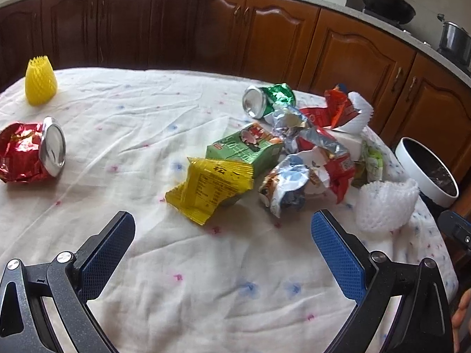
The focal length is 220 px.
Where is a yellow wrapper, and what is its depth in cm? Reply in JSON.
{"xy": [213, 181], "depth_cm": 15.5}
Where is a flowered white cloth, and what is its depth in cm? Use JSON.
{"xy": [240, 293], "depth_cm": 12.8}
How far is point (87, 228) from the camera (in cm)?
14.3
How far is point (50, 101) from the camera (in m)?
0.27
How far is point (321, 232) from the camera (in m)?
0.10
